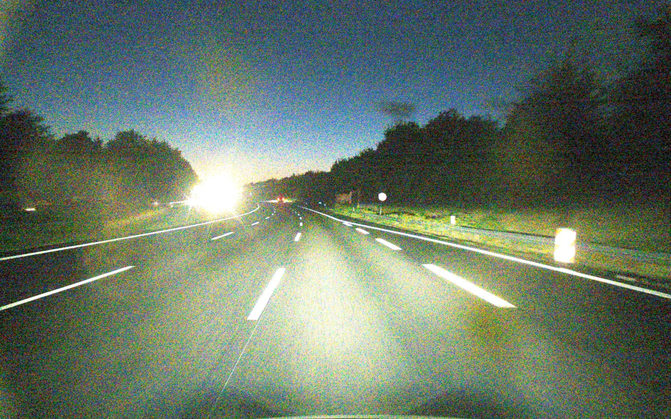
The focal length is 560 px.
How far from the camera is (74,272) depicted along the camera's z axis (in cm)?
1245

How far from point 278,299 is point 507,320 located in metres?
3.69

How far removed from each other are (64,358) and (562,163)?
84.8 ft

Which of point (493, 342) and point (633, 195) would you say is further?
point (633, 195)

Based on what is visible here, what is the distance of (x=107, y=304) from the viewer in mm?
8593

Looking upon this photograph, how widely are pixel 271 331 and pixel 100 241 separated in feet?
58.3

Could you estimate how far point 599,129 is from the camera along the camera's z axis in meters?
22.5

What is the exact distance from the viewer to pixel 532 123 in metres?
27.6

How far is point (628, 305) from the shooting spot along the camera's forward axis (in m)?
8.85

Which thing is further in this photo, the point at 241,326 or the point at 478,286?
the point at 478,286

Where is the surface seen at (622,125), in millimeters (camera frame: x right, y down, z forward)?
(10875, -2955, 21757)

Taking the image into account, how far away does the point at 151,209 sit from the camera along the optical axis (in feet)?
127

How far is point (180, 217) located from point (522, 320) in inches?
1522

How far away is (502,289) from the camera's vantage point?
10.2 metres

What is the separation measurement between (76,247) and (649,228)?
63.2 feet

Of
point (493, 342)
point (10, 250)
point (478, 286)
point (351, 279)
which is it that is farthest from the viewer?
point (10, 250)

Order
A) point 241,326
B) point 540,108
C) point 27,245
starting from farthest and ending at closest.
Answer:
point 540,108 → point 27,245 → point 241,326

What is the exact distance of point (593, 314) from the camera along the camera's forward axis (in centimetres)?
802

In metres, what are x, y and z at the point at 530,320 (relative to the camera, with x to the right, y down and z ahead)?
(2.59, 1.48, 7.69)

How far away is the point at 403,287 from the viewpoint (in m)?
10.6

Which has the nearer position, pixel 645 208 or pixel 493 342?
pixel 493 342

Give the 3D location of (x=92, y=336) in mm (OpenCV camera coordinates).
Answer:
(-2858, 1429, 6479)

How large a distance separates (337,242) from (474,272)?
35.2 feet
